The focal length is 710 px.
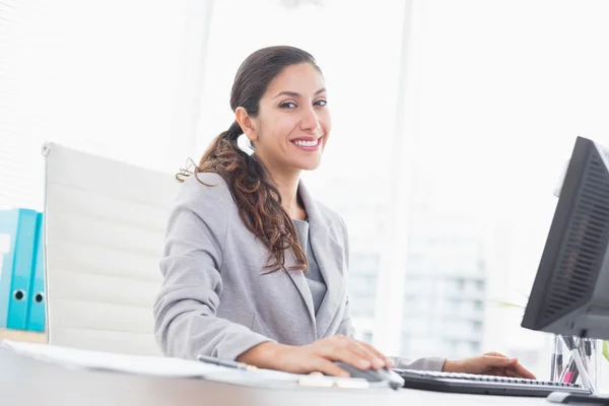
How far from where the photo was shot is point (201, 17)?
381cm

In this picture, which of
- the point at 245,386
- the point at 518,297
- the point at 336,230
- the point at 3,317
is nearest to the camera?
the point at 245,386

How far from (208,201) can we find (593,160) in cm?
72

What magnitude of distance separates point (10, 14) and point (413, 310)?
234cm

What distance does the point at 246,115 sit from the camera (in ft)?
5.51

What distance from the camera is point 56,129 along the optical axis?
3.18m

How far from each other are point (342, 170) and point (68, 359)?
10.7ft

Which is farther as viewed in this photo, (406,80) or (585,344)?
(406,80)

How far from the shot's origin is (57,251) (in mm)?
1579

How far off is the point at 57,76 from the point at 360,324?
6.26 feet

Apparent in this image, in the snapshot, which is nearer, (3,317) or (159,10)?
(3,317)

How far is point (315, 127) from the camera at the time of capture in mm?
1612

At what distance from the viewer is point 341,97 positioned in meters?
3.80

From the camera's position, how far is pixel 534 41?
3398mm

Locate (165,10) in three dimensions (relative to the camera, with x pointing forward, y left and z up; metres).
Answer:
(3.64, 0.71, 0.99)

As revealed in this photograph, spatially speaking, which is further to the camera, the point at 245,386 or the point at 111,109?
the point at 111,109

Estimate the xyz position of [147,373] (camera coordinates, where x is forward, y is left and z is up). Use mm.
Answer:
(526, 117, -127)

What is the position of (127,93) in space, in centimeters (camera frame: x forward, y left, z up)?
(345, 87, 53)

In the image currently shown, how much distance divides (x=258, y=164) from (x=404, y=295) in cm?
209

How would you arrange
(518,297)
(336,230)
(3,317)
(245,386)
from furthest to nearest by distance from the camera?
(518,297) → (3,317) → (336,230) → (245,386)

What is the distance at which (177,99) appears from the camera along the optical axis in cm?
370

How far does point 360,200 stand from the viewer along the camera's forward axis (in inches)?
146

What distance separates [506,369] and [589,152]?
0.46 metres
